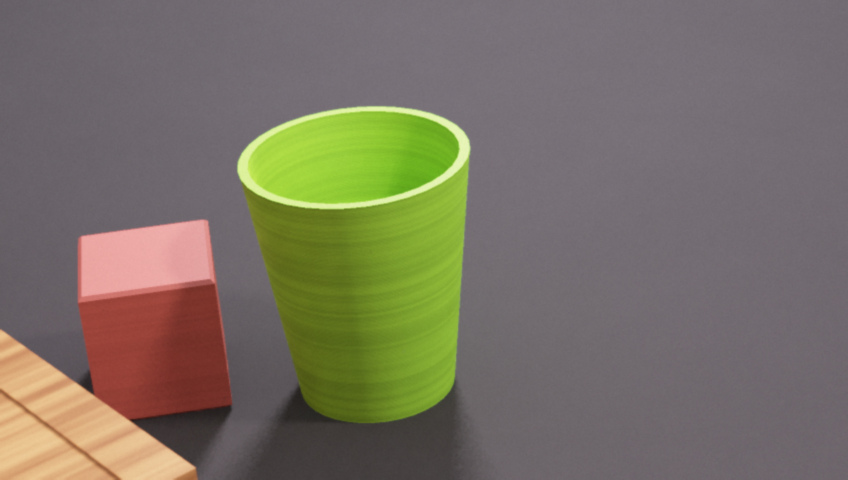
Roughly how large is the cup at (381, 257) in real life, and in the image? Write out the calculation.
True span ≈ 10.0 cm
Endpoints: (339, 110), (426, 409)
Span in pixels = √((426 − 339)² + (409 − 110)²) = 311 px
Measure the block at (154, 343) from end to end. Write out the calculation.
True span ≈ 6.2 cm
Endpoints: (138, 229), (164, 415)
Span in pixels = √((164 − 138)² + (415 − 229)²) = 188 px
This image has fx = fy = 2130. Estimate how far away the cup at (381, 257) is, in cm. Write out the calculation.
Distance from the camera = focal length × true span ÷ span in pixels = 2130 × 10.0 ÷ 311 = 68.5 cm
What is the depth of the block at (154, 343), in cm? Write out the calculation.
Distance from the camera = focal length × true span ÷ span in pixels = 2130 × 6.2 ÷ 188 = 70.2 cm
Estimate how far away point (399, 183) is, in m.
0.693
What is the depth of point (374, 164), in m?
0.693
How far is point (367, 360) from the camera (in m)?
0.659
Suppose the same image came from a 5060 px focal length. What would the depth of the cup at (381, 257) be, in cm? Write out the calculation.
Distance from the camera = focal length × true span ÷ span in pixels = 5060 × 10.0 ÷ 311 = 162.7 cm
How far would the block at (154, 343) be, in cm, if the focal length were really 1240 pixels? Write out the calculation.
Distance from the camera = focal length × true span ÷ span in pixels = 1240 × 6.2 ÷ 188 = 40.9 cm
